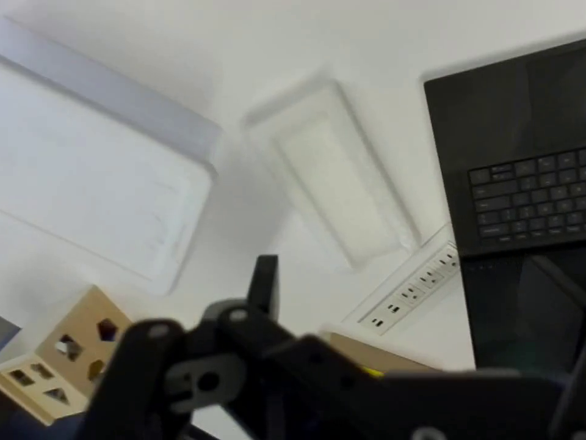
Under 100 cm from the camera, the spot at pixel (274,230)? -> yes
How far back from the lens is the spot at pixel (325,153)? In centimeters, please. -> 51.8 cm
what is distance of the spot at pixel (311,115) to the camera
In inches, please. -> 19.5 in
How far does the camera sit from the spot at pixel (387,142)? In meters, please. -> 0.496 m
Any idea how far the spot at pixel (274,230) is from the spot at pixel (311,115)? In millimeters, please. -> 175 mm
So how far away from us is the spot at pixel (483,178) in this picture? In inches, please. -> 19.1 in
